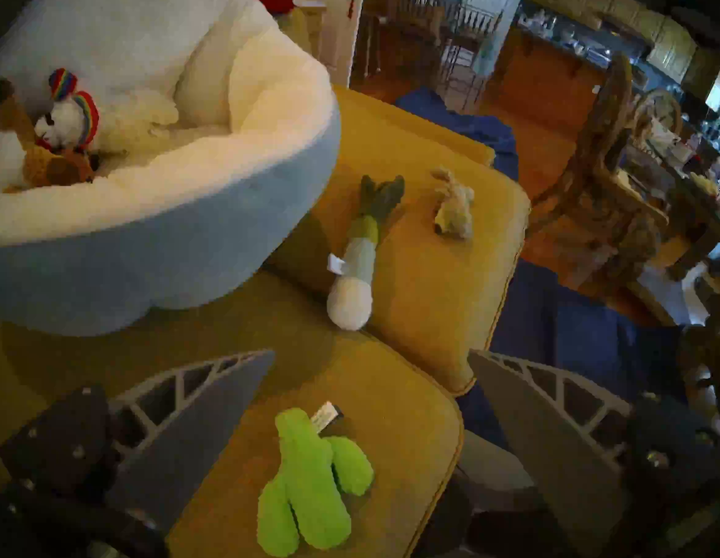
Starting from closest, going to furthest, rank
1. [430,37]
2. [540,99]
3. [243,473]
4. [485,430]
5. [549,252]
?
[243,473] < [485,430] < [549,252] < [430,37] < [540,99]

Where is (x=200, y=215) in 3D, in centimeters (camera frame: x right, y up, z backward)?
(-9.8, 3.9, -17.7)

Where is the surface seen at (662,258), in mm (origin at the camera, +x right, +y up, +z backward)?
(2074, 132, -1658)

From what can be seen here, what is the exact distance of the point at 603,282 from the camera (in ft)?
5.21

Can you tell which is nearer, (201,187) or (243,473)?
(201,187)

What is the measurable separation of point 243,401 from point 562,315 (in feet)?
5.28

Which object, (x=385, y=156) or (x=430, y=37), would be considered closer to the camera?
(x=385, y=156)

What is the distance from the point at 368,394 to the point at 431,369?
121 mm

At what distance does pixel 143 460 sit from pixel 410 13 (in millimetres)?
3608

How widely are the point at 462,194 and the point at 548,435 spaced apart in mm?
454

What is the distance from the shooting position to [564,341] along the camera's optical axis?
49.02 inches

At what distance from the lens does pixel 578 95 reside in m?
2.83

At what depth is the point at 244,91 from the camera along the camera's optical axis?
1.120 feet

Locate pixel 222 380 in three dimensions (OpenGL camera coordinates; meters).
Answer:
(-0.040, -0.029, -0.084)

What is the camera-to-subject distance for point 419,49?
3.08m

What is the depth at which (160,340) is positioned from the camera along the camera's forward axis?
0.935 feet

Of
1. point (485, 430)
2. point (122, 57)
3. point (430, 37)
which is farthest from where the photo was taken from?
point (430, 37)

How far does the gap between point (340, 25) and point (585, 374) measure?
2.81 metres

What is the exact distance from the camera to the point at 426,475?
0.899ft

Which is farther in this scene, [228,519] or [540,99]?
[540,99]

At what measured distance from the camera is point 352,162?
1.790 ft

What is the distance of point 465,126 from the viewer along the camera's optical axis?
7.920 ft

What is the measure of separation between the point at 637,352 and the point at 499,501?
124.2cm
